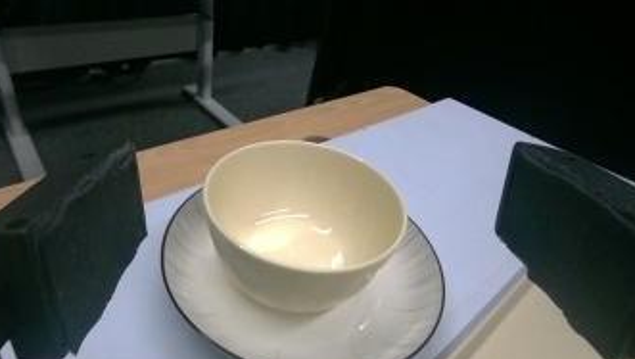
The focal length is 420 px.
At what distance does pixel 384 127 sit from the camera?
1.665 feet

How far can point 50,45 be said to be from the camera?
1.367m

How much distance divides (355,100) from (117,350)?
47.0cm

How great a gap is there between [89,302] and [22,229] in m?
0.019

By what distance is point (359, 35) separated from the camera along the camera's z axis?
1247 mm

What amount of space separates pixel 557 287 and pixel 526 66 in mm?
812

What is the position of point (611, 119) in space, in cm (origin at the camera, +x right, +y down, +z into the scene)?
(45.6, -9.2, 67.2)

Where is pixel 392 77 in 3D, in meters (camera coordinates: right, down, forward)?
(0.199, -0.272, 1.132)

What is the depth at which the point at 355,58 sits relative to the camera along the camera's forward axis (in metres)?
1.295

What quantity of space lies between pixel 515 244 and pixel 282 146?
21.1 cm

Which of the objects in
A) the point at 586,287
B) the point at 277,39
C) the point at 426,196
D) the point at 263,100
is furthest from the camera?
the point at 277,39

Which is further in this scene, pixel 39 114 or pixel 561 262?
pixel 39 114

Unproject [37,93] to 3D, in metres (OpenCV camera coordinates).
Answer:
(-1.234, -0.381, 1.760)

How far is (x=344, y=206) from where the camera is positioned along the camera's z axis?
29.6 centimetres

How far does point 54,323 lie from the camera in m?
0.061

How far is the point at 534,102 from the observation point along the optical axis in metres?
0.779

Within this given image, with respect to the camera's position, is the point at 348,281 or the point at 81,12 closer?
the point at 348,281

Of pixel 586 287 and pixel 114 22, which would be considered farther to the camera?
pixel 114 22

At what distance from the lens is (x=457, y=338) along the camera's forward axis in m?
0.271

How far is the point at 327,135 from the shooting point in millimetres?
507

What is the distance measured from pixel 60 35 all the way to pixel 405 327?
5.130ft

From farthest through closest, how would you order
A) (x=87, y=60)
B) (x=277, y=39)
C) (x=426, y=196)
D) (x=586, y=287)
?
1. (x=277, y=39)
2. (x=87, y=60)
3. (x=426, y=196)
4. (x=586, y=287)

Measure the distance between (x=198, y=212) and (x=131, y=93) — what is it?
72.47 inches
